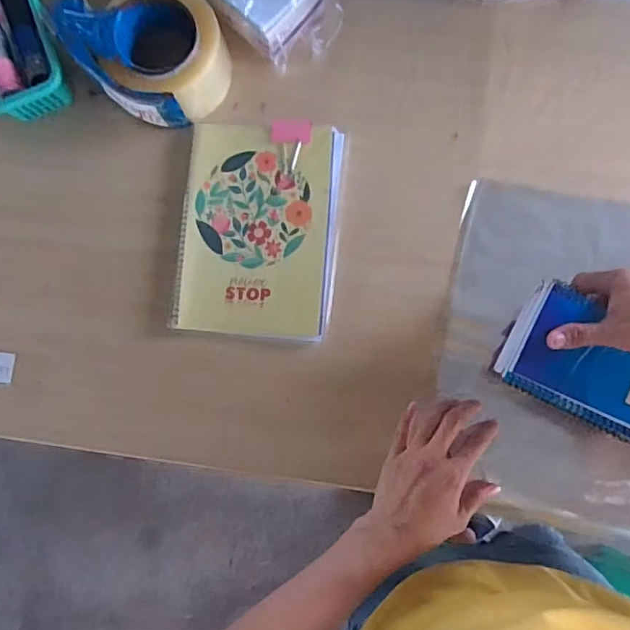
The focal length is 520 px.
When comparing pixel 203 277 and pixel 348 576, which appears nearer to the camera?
pixel 348 576

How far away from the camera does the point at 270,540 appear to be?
4.763ft

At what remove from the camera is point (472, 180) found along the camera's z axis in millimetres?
556

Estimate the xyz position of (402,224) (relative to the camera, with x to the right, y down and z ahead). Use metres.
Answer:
(0.093, -0.092, 0.547)

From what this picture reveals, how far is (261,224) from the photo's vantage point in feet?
1.86

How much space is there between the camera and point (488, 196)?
1.783ft

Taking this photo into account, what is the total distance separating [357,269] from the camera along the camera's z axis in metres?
0.54

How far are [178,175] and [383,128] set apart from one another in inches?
8.98

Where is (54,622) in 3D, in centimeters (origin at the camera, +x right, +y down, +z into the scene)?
(-77.7, 92.8, 151.8)

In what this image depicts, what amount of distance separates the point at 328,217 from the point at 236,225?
9.8cm

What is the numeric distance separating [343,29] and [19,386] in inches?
20.55

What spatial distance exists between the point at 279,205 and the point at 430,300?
189 mm

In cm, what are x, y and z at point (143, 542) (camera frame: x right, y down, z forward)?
(-50.4, 68.1, 150.6)

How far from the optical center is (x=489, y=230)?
0.54 meters

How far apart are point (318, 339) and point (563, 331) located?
0.23 meters

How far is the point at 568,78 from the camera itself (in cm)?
56.7

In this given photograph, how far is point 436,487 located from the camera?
0.43m

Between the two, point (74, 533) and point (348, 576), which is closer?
point (348, 576)

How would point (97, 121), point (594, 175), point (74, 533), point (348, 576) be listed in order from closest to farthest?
1. point (348, 576)
2. point (594, 175)
3. point (97, 121)
4. point (74, 533)

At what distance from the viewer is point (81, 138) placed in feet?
2.06

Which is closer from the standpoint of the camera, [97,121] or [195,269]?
[195,269]

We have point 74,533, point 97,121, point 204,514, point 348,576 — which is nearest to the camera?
point 348,576

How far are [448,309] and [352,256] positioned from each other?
113mm
